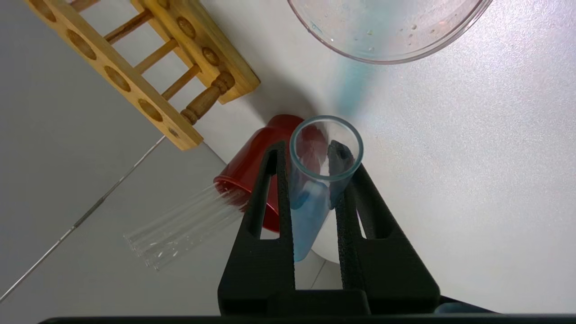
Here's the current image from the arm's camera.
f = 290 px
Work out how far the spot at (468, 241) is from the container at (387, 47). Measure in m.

approximately 0.233 meters

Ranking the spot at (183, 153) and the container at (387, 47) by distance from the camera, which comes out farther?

the spot at (183, 153)

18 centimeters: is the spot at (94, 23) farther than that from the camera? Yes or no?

yes

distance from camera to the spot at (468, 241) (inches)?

approximately 11.0 inches

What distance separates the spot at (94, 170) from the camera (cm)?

approximately 36.6 centimeters

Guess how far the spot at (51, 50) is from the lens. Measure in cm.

approximately 34.3 centimeters

